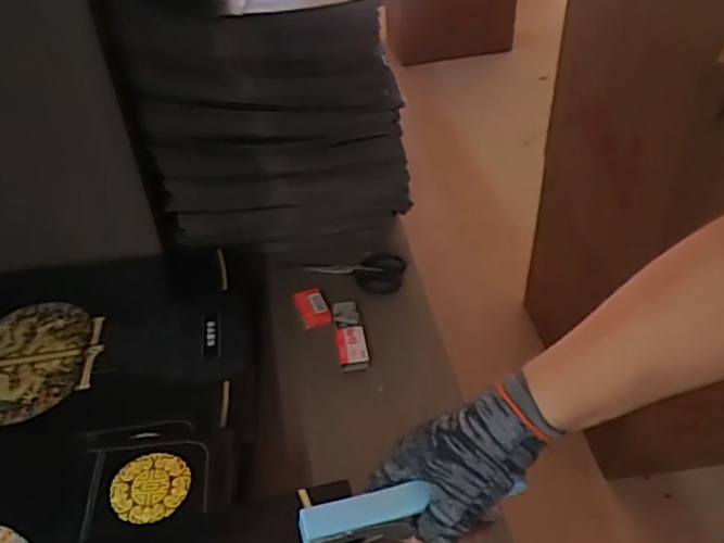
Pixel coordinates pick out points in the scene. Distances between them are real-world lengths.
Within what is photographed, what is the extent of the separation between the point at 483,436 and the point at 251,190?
0.438 metres

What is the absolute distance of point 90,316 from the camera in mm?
656

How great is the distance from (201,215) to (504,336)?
3.397ft

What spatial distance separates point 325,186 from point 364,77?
135 mm

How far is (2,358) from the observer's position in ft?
2.018

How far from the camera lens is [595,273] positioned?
1672 millimetres

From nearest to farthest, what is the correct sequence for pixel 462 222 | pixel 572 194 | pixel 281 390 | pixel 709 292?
pixel 709 292
pixel 281 390
pixel 572 194
pixel 462 222

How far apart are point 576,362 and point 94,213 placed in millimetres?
517

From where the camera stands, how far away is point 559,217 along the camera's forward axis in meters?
1.518

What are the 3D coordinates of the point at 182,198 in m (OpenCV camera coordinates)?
(-0.205, -0.084, 0.720)

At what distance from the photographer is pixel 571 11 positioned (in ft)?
3.977

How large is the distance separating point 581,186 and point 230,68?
3.394 feet

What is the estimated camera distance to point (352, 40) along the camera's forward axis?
2.102ft

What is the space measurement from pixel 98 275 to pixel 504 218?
1.512m

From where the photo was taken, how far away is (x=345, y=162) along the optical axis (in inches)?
28.70

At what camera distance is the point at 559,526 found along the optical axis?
4.315 feet

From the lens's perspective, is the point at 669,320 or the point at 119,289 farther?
the point at 119,289

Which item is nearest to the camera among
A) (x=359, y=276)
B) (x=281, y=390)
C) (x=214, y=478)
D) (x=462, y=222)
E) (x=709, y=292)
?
(x=709, y=292)

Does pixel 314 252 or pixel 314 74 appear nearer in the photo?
pixel 314 74

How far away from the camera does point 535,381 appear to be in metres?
0.406

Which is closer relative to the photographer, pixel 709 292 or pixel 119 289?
pixel 709 292

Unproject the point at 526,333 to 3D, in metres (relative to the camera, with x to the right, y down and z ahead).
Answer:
(0.423, 0.160, 1.610)

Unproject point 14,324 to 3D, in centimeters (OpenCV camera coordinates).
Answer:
(-35.7, 5.4, 64.7)
